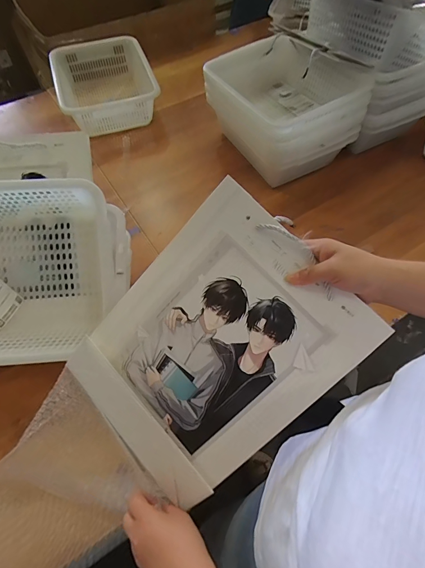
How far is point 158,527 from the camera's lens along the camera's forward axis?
389 mm

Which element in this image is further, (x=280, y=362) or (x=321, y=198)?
(x=321, y=198)

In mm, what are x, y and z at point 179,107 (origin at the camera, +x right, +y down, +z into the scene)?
(-105, -564, 1071)

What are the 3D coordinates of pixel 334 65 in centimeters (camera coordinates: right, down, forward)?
(26.6, -47.5, 73.0)

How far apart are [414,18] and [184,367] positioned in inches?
29.54

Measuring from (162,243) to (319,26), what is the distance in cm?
64.2

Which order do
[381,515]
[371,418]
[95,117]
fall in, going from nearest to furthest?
[381,515], [371,418], [95,117]

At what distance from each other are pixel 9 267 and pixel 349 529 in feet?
1.990

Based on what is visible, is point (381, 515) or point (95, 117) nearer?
point (381, 515)

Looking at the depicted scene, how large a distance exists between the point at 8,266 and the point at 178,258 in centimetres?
34.7

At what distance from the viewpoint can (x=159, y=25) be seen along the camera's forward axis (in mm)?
1100

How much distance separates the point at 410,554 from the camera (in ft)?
0.553

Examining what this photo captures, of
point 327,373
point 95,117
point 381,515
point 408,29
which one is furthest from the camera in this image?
point 95,117

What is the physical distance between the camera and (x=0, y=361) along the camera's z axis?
493 mm

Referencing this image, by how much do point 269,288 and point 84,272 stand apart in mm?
352

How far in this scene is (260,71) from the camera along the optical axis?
0.886 meters

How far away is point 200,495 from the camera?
41.7cm

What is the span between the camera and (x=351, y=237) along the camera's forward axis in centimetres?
81.8

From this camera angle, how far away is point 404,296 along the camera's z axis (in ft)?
1.171

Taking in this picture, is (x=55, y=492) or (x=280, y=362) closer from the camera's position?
(x=280, y=362)

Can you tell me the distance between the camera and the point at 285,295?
400mm

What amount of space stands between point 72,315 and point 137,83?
2.662 feet

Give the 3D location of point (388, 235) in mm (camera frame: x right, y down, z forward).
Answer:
(428, -119, 818)
